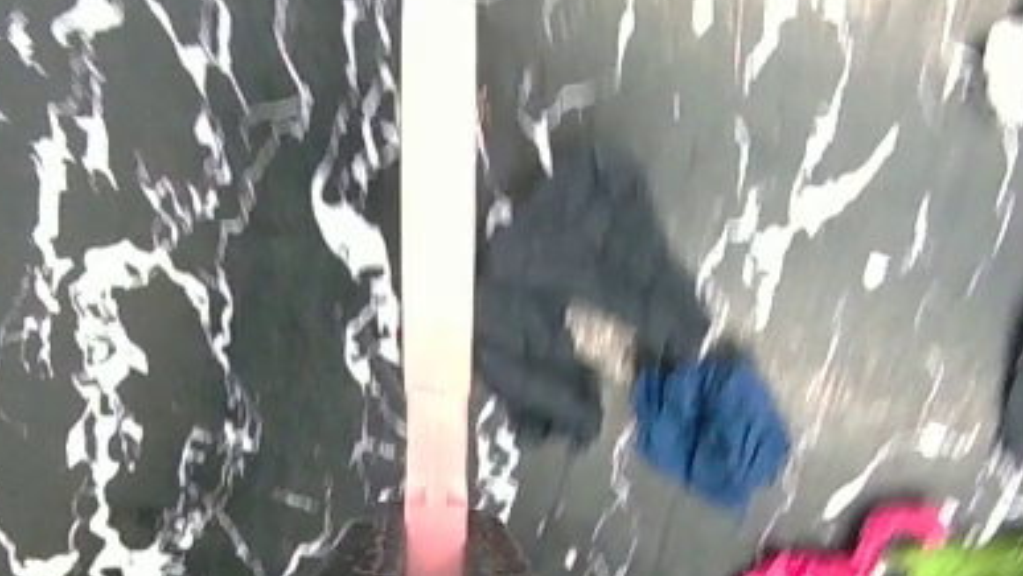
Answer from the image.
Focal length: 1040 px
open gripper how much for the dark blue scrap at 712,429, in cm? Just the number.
4.4

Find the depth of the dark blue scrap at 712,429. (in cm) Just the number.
31.1

